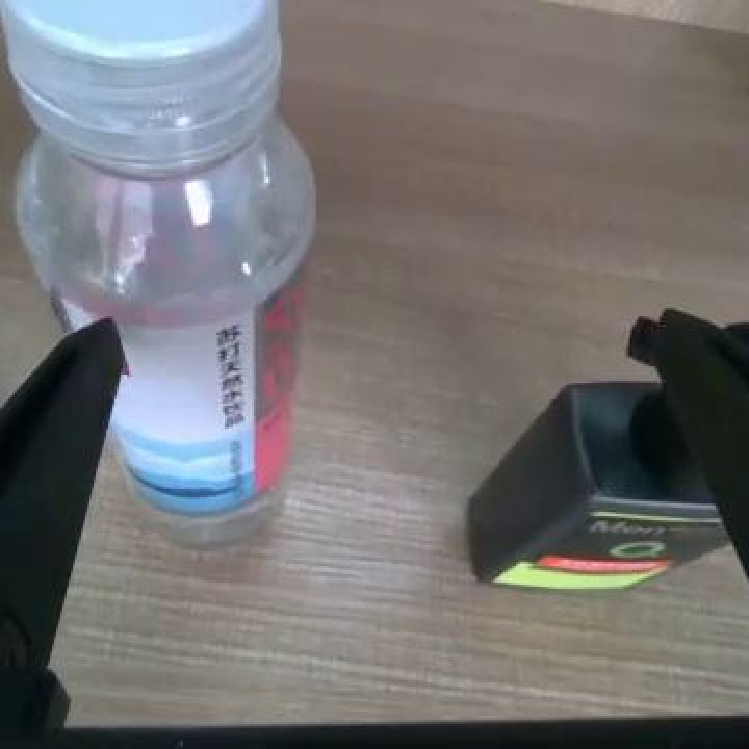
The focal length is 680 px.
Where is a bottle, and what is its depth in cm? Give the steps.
Location: (169, 313)
Opposite edges: (37, 275), (305, 254)
Size in pixels = √((305 − 37)² + (275 − 254)²) = 269 px
Physical size ≈ 4.7 cm
Depth = focal length × physical size ÷ size in pixels = 680 × 4.7 ÷ 269 = 11.9 cm
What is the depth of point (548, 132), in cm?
37.6
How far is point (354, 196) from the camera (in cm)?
33.8
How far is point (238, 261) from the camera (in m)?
0.113
